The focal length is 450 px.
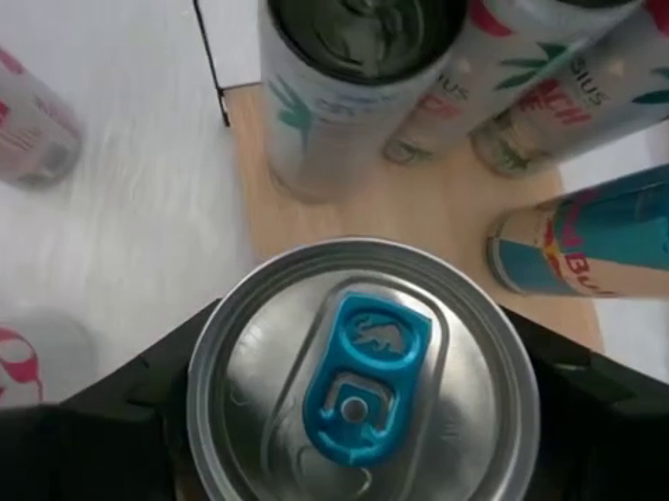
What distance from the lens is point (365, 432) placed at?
7.3 cm

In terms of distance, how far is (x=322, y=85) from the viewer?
12.0 cm

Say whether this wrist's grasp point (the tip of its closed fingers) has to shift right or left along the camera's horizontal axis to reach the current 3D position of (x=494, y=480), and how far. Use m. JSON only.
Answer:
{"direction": "right", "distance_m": 0.022}

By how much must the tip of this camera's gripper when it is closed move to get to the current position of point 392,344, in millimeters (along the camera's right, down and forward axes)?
(7, -2, -31)

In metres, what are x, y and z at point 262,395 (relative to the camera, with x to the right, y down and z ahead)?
(-0.012, 0.025, 0.077)

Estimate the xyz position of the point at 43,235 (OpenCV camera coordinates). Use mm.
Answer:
(-194, -10, 288)

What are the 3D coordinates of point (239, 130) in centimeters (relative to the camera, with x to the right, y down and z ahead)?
(-5.7, -7.2, 26.7)

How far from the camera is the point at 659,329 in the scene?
345 mm

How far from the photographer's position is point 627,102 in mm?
181

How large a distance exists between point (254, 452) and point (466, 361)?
39mm

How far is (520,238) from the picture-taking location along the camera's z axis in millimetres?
240

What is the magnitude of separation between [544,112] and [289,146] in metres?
0.122

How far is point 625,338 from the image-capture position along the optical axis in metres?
0.340

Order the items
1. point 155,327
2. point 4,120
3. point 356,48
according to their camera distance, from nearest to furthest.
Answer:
point 356,48
point 4,120
point 155,327

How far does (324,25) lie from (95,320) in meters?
0.254

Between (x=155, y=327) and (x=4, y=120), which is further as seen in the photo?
(x=155, y=327)

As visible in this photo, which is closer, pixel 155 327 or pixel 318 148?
pixel 318 148

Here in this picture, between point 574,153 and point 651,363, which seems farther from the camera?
point 651,363

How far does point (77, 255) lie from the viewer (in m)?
0.290

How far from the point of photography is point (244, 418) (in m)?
0.076

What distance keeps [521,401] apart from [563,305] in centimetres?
23.6

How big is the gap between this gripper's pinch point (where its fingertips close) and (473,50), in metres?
0.105

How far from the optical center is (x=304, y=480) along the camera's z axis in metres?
0.073

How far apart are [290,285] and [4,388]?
17.3 cm

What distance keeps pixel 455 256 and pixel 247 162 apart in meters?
0.137

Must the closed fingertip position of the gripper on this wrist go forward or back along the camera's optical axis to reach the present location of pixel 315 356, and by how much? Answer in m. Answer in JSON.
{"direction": "back", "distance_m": 0.030}

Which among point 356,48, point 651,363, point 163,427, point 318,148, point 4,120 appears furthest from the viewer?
point 651,363
